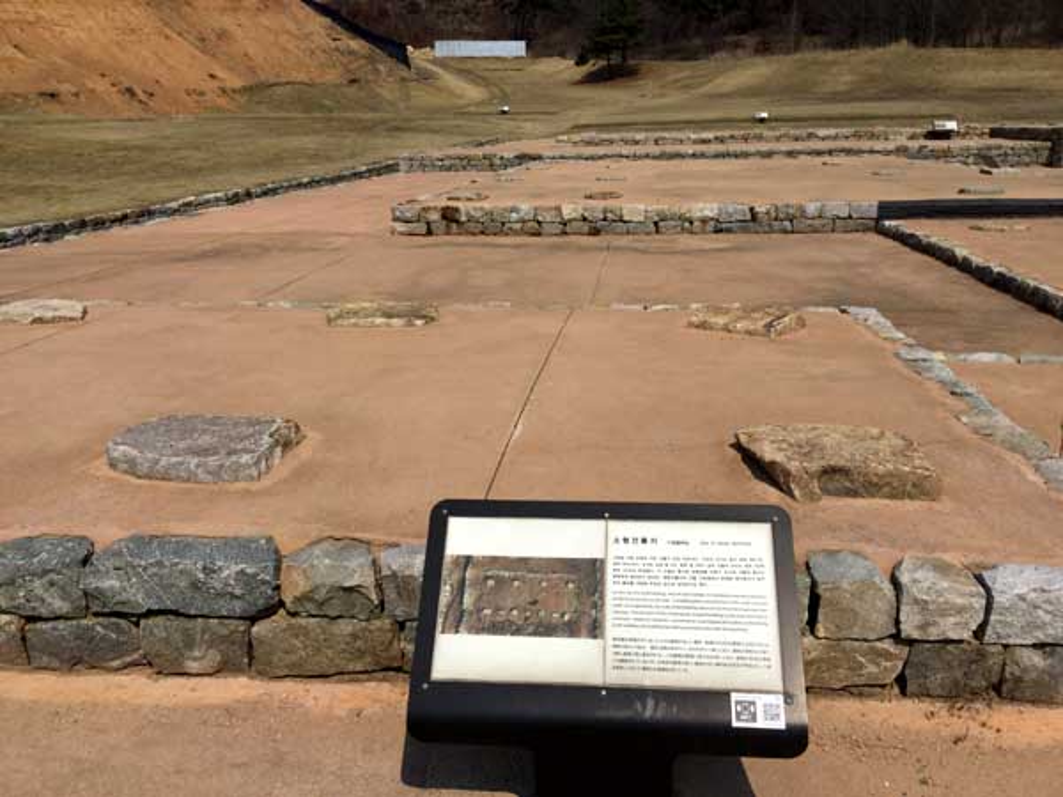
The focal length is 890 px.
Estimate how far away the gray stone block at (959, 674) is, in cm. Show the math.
Endpoints: (903, 670), (1002, 670)
Physical span ≈ 36.3 cm
Span in the image = 1002 - 903 = 99 px
Distance = focal length × physical span / span in the image = 890 × 36.3 / 99 = 326.3 cm
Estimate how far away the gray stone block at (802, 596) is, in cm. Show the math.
Endpoints: (803, 567), (803, 632)
Physical span ≈ 23.5 cm
Span in the image = 632 - 567 = 65 px
Distance = focal length × physical span / span in the image = 890 × 23.5 / 65 = 321.8 cm
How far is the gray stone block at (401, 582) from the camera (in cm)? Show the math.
Endpoints: (401, 544), (401, 622)
Physical span ≈ 29.3 cm
Span in the image = 622 - 544 = 78 px
Distance = focal length × physical span / span in the image = 890 × 29.3 / 78 = 334.3 cm
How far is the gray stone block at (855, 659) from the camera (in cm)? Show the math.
Endpoints: (803, 654), (907, 658)
Physical span ≈ 38.3 cm
Span in the image = √((907 - 803)² + (658 - 654)²) = 104 px
Distance = focal length × physical span / span in the image = 890 × 38.3 / 104 = 327.8 cm
